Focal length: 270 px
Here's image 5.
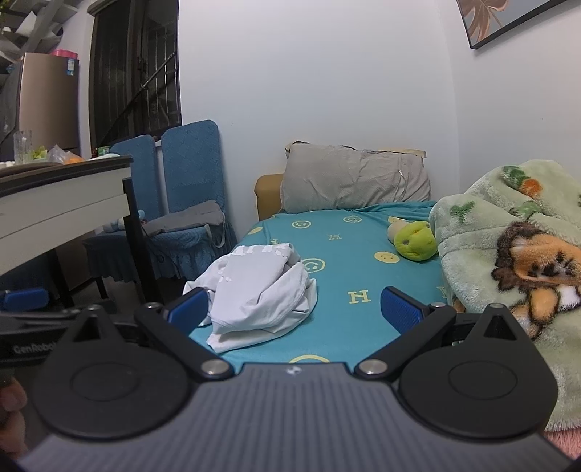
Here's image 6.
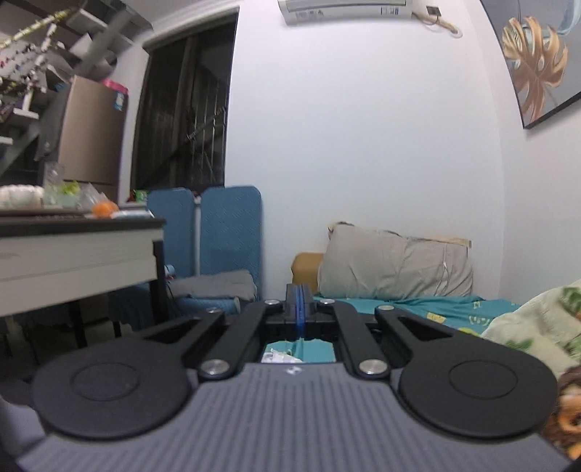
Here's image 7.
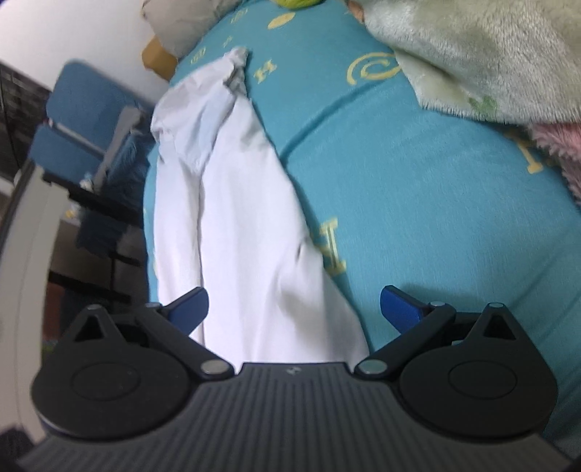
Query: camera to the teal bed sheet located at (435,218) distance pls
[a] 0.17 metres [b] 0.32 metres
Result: [a] 0.17 metres
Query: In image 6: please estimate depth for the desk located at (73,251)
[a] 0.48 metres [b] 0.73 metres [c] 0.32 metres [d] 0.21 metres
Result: [a] 0.48 metres
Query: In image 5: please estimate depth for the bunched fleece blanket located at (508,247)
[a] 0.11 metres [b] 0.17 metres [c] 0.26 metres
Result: [c] 0.26 metres
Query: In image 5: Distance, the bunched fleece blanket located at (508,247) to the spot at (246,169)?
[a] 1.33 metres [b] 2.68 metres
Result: [a] 1.33 metres
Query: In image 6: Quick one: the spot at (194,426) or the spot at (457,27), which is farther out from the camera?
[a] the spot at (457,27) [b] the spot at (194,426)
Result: [a] the spot at (457,27)
